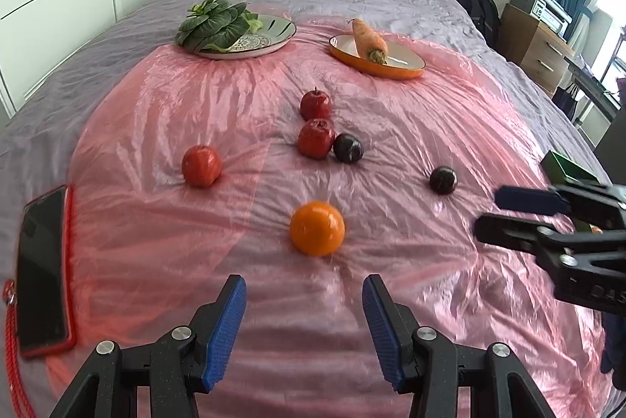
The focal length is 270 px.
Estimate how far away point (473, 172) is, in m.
0.247
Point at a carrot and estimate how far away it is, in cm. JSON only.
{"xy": [372, 48], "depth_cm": 35.1}
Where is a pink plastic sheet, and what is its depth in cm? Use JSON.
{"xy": [304, 405], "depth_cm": 12.3}
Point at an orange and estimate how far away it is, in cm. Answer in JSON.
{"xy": [316, 229], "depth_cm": 17.4}
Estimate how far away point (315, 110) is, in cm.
25.9
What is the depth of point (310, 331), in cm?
15.1
